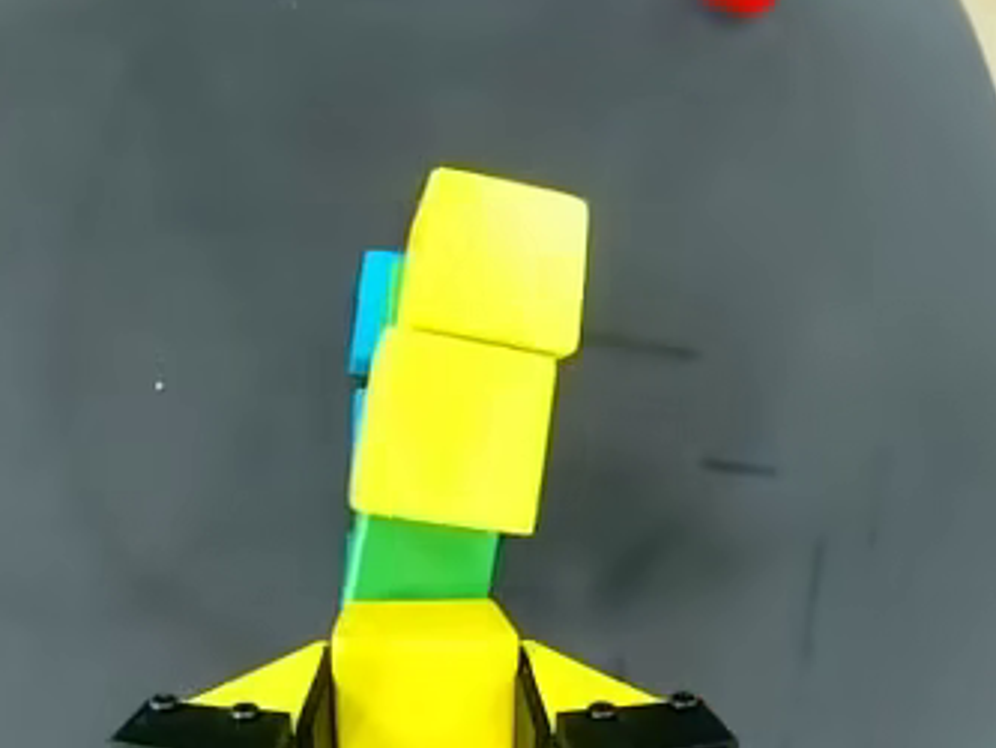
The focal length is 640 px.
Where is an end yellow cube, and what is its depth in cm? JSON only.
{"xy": [459, 411], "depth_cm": 10.1}
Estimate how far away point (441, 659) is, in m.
0.09
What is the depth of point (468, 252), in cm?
10.4
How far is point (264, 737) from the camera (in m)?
0.06
